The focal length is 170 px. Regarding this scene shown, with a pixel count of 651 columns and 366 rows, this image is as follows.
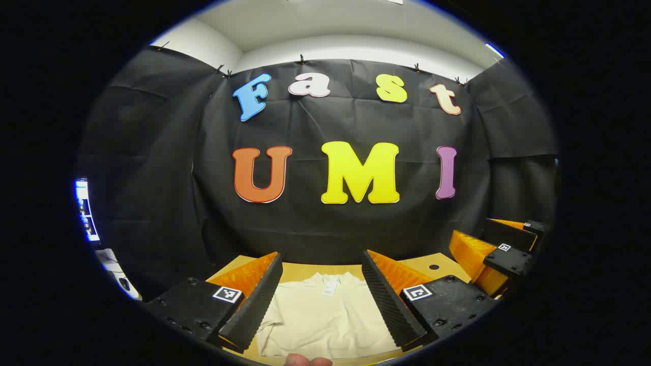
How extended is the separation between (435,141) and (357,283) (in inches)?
32.07

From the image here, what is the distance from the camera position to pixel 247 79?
709 millimetres

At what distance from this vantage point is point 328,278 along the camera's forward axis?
55.0 cm

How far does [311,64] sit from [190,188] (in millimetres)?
1059

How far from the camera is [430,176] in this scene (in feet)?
2.162

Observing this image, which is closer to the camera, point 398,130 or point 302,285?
point 302,285

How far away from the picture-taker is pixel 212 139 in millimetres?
694

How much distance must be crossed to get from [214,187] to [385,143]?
863 mm

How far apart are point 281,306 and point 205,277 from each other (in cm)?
67.3

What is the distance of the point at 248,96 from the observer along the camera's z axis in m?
0.703

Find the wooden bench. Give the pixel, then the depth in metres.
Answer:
(300,272), 0.600 metres

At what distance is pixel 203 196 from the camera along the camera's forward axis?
69.9 centimetres

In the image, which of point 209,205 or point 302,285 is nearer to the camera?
point 302,285

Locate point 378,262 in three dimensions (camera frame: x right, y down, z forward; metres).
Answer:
(0.044, 0.071, 0.115)

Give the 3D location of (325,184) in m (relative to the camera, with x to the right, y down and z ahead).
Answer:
(0.007, -0.009, 0.691)

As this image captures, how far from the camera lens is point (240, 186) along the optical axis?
704mm

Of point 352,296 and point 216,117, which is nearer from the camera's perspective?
point 352,296

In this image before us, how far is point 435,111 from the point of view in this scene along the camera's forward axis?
646mm
